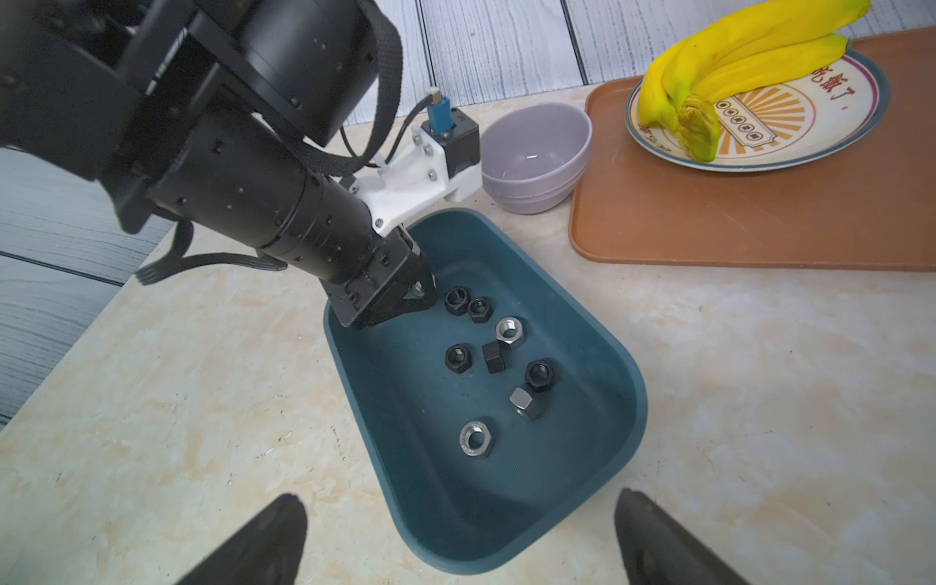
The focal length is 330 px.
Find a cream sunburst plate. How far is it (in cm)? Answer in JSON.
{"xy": [791, 123], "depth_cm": 29.4}
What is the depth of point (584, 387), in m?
0.25
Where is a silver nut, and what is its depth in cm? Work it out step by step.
Position in the image: (524, 403)
Opposite edges: (513, 392), (537, 416)
Size in pixels = √((537 - 513)² + (416 - 392)²) = 34 px
Actual size ≈ 2.5 cm
Depth = focal length · actual size / size in pixels = 330 · 2.5 / 34 = 24.3 cm
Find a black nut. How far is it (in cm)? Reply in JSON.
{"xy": [456, 354], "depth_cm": 28.9}
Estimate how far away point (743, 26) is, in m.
0.29
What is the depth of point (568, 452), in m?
0.23
